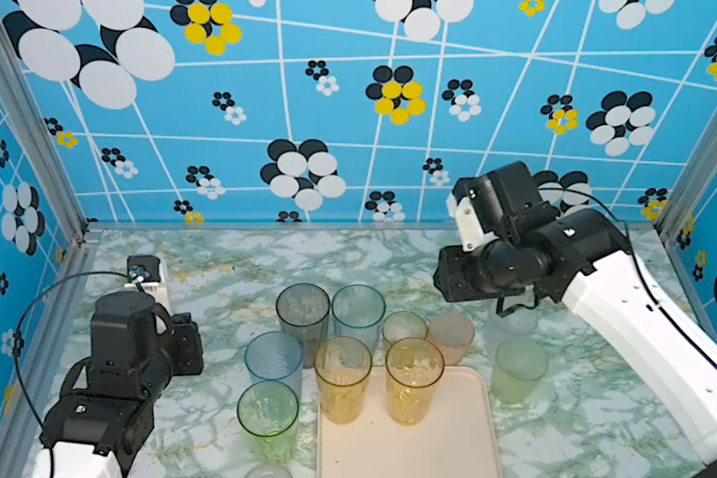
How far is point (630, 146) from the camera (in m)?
1.131
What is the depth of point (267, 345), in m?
0.905
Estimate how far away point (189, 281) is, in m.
1.151
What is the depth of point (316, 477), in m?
0.897
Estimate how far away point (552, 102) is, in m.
1.061
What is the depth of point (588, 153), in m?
1.127
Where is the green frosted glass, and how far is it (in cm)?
(513, 385), 97.7 cm
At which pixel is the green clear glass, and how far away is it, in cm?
(267, 421), 83.6 cm
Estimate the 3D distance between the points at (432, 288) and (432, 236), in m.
0.127
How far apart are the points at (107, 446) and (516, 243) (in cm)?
42.4
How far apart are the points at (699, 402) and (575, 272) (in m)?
0.140
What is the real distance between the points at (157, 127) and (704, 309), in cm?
106.0
